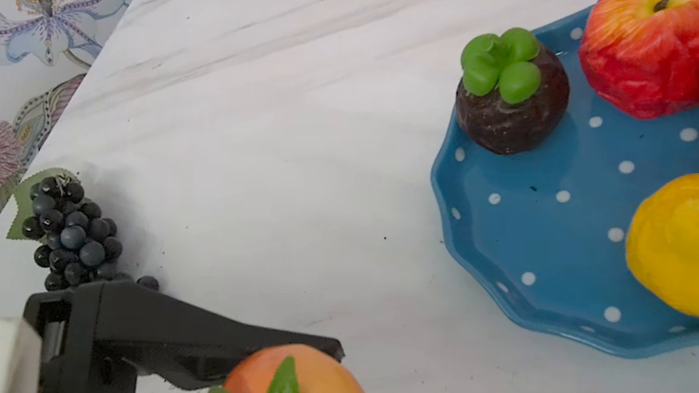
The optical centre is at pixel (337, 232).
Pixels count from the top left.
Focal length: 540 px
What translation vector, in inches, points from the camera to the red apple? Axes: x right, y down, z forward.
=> (6.2, -3.3, 9.7)
